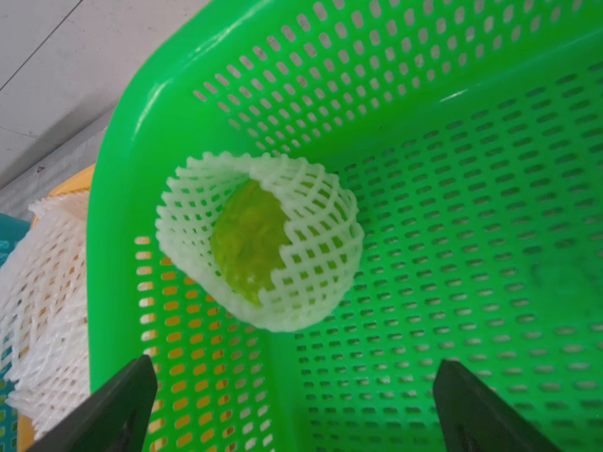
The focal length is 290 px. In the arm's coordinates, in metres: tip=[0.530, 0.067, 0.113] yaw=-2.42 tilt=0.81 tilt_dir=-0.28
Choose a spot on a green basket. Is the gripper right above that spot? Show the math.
Green basket: at (523, 199)
Spot straight below the gripper: (367, 328)
Offset right in the image ≈ 0.077 m
Offset up in the image ≈ 0.062 m
Image right, in the arm's axes = (cos(yaw), sin(yaw)) = (cos(-2.42), sin(-2.42)) = (-0.751, -0.661)
Image up, in the arm's axes = (-sin(yaw), cos(yaw)) = (0.661, -0.751)
Move = offset right × image right + offset up × image up = 0.077 × (-0.751, -0.661) + 0.062 × (0.661, -0.751) = (-0.017, -0.097) m
Target = tip + move = (0.530, 0.067) + (-0.017, -0.097) = (0.513, -0.030) m
Distance to move = √((-0.017)² + (-0.097)²) = 0.098 m
Lined up (within 0.02 m)? 0.098 ≥ 0.02, so no
